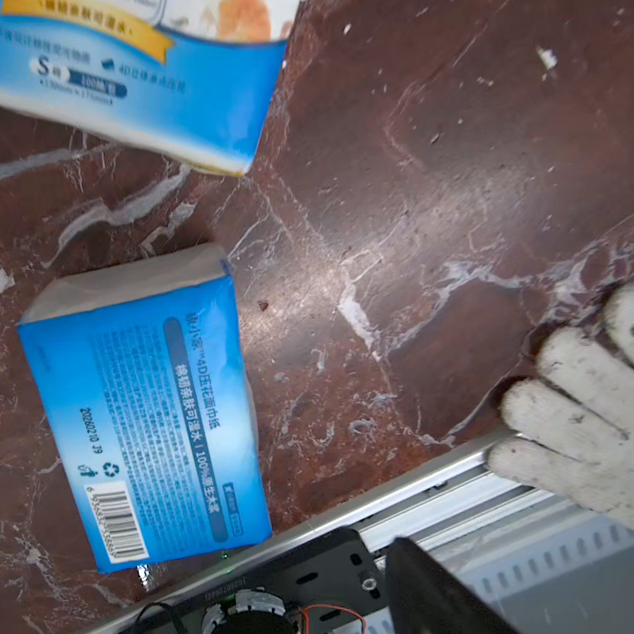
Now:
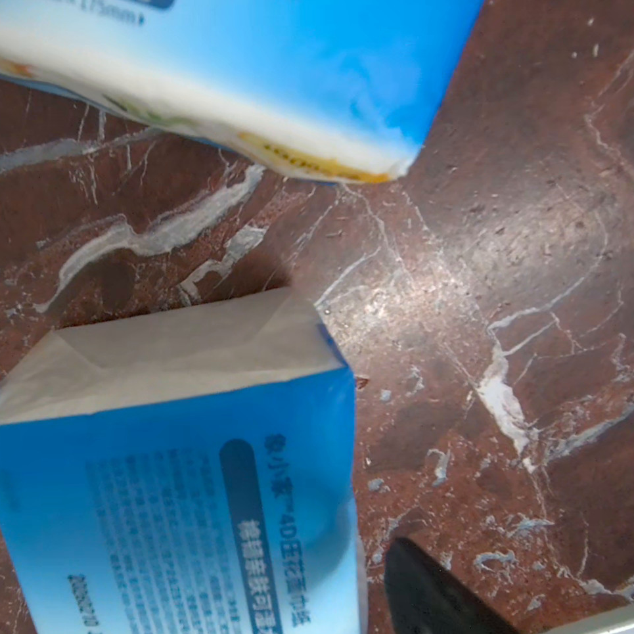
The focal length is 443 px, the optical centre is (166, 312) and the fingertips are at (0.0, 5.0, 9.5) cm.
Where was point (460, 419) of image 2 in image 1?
[329, 327]
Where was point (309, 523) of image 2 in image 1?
[214, 364]
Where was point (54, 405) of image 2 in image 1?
[69, 308]
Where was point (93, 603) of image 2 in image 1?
[95, 426]
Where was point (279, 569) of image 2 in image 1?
[199, 393]
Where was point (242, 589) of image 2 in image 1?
[180, 407]
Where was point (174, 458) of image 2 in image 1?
[138, 331]
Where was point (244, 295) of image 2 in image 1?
[183, 248]
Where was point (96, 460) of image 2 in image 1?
[95, 335]
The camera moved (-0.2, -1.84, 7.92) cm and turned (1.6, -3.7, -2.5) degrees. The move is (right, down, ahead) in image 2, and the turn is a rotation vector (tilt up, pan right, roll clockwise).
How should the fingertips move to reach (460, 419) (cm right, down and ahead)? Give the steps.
Match in image 1: (329, 327)
Lens distortion: small
With the camera's turn undone = (329, 327) rotated by (-1.6, 3.7, 2.5) degrees = (361, 348)
Parallax in x = 361 − 460 = -99 px
Pixels from centre = 361 − 166 = 195 px
Depth = (focal length × move right − pixels from centre × move ahead) / parallax = (443 × (-0.2) − 195 × 7.92) / (-99) = (-88.6 − 1544.4) / (-99) = -1633 / (-99) = 16.5 cm
Right of the camera ≈ 11.0 cm
Down from the camera ≈ 3.7 cm
From the fingertips = (right, down, depth) − fingertips = (11.0, 3.7, 16.5) − (0.0, 5.0, 9.5) = (11.0, -1.3, 7.0) cm
Would the fingertips close on that exact spot? no
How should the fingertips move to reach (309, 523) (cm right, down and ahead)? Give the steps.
Match in image 1: (214, 364)
Lens distortion: small
With the camera's turn undone = (214, 364) rotated by (-1.6, 3.7, 2.5) degrees = (241, 380)
Parallax in y = 380 − 523 = -143 px
Pixels from centre = 380 − 312 = 68 px
Depth = (focal length × move down − pixels from centre × move ahead) / parallax = (443 × (-1.84) − 68 × 7.92) / (-143) = (-815.12 − 538.56) / (-143) = -1353.68 / (-143) = 9.5 cm
Right of the camera ≈ 3.1 cm
Down from the camera ≈ 4.2 cm
From the fingertips = (right, down, depth) − fingertips = (3.1, 4.2, 9.5) − (0.0, 5.0, 9.5) = (3.1, -0.8, 0.0) cm
Would the fingertips close on that exact spot? maybe
